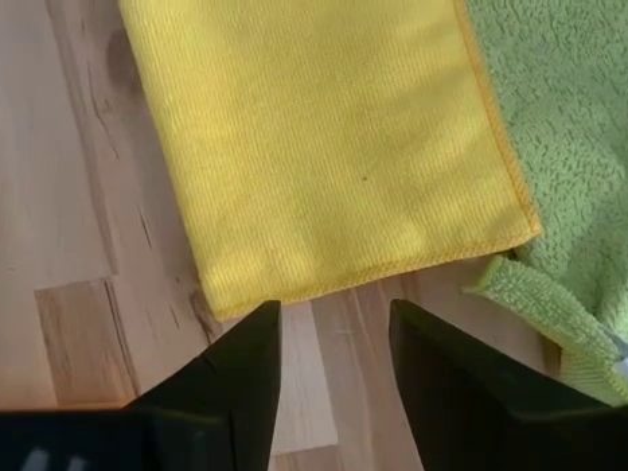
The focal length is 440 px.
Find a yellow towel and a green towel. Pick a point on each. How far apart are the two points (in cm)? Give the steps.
Yellow towel: pixel (347, 179), depth ≈ 19.2 cm
Green towel: pixel (597, 283), depth ≈ 19.0 cm
Gap in the image plane ≈ 11.9 cm
Depth gap = 19.2 - 19.0 = 0.2 cm
Straight-line distance = √(gap in the image plane² + depth gap²) = √(11.9² + 0.2²) = 11.9 cm
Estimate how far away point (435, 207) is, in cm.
18.4
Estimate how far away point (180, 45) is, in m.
0.198
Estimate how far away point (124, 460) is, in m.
0.035
